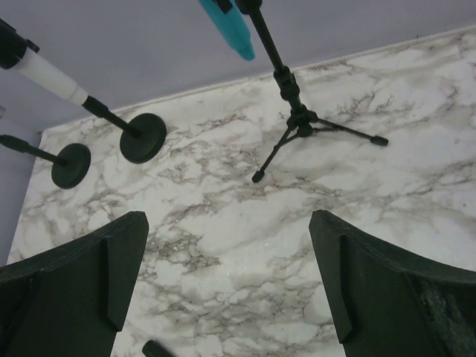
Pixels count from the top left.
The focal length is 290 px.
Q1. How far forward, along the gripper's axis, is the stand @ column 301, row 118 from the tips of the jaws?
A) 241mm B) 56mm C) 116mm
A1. A)

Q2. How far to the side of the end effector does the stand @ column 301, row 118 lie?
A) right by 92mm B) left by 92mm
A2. A)

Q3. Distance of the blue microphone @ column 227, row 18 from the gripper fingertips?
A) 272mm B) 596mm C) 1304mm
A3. A)

